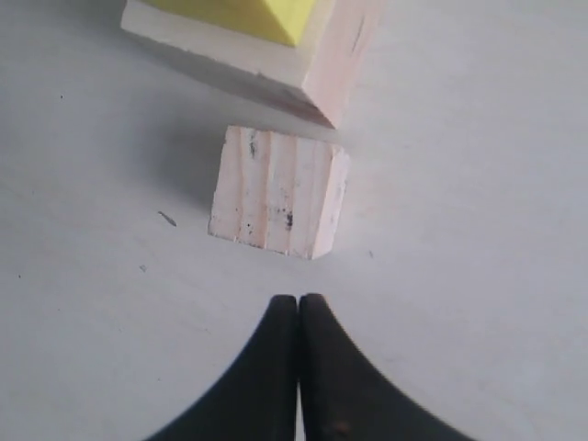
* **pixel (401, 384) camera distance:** 0.226 m
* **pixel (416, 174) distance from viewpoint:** 0.226 m
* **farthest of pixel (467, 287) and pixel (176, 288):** pixel (176, 288)
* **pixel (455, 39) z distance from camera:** 0.223 m
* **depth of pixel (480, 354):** 0.217 m
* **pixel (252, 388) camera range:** 0.075 m
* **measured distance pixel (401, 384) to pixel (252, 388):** 0.173 m
